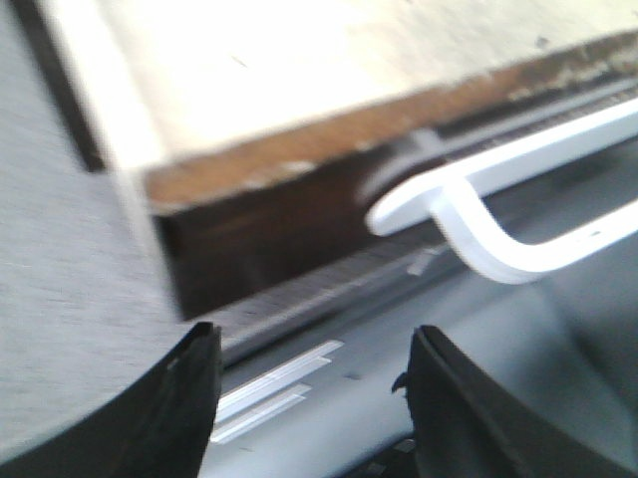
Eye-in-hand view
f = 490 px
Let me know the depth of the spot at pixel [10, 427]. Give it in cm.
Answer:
22.9cm
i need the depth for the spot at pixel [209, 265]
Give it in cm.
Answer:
11.4cm
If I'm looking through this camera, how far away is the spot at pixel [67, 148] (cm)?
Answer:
29.7cm
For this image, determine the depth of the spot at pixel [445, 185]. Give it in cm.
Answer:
13.0cm
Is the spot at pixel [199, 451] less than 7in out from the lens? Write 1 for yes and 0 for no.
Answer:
1
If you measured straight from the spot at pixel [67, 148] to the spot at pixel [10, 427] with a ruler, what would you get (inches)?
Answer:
6.1in
